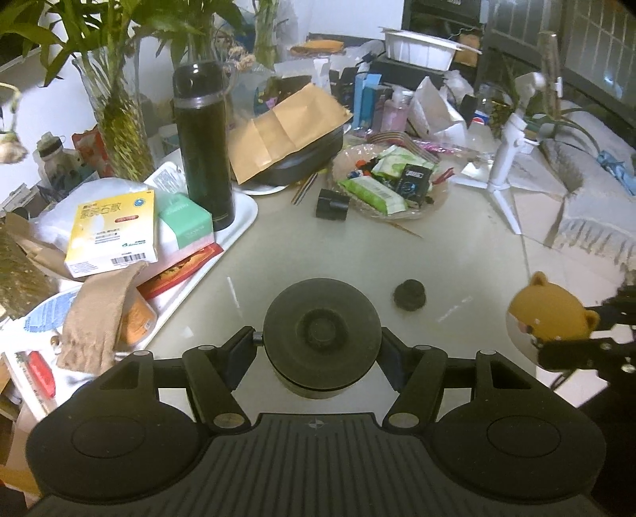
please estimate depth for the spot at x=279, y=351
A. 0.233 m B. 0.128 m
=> B
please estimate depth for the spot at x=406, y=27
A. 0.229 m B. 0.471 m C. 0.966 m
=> C
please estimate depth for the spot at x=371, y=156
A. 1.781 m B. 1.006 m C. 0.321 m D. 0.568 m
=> D
